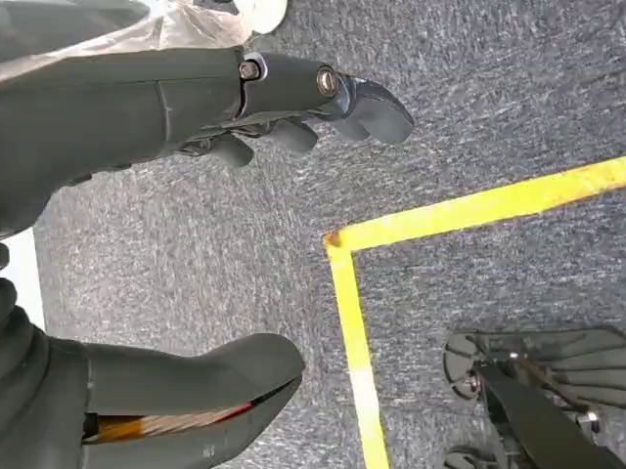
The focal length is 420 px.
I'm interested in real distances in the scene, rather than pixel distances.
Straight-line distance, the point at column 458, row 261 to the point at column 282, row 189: 0.337 m.
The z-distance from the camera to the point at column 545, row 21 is 0.544 m.
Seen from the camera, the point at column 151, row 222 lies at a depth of 0.979 m.
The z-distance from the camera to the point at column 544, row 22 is 0.544 m.
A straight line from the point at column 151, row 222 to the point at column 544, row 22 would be 0.844 m long.
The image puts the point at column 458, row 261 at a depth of 0.608 m.
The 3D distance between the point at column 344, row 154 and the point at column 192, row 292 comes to 0.458 m.
